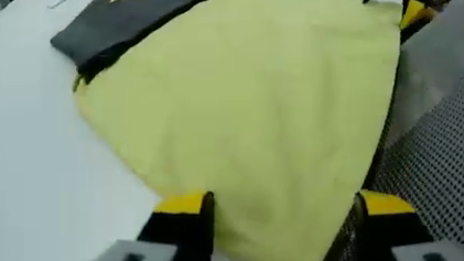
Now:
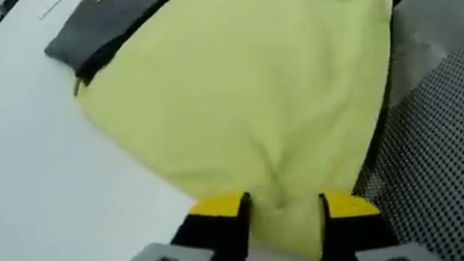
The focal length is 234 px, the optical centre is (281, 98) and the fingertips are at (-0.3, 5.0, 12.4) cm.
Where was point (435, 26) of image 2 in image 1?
[437, 67]
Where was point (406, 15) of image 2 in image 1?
[409, 55]
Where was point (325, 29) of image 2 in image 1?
[330, 62]
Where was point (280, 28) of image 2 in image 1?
[286, 56]
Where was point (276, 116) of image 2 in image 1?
[273, 142]
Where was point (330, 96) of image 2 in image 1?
[328, 128]
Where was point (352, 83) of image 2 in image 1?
[351, 117]
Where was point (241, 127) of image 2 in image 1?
[238, 149]
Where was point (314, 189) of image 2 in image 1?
[304, 218]
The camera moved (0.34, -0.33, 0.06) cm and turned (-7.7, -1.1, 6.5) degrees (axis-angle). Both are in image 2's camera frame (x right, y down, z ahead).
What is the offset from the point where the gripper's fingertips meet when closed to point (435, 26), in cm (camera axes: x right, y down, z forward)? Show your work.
Match in image 1: (437, 67)
Lens distortion: too large to triangulate
Depth: about 16.4 cm
Right of the camera: about 13.5 cm
Down from the camera: about -6.3 cm
Offset = (right, down, depth) - fingertips = (13.5, -6.3, 16.4) - (-0.3, 5.0, 12.4) = (13.8, -11.3, 4.0) cm
Between the fingers? no
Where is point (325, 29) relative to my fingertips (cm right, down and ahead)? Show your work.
Match in image 1: (330, 62)
Lens distortion: small
With the camera's turn undone = (330, 62) rotated by (7.7, 1.1, -6.5) degrees = (330, 23)
Parallax in y = 23 - 29 = -6 px, too small to triangulate
Depth: about 20.8 cm
Right of the camera: about 4.1 cm
Down from the camera: about -6.5 cm
Offset = (right, down, depth) - fingertips = (4.1, -6.5, 20.8) - (-0.3, 5.0, 12.4) = (4.4, -11.5, 8.4) cm
Between the fingers? no
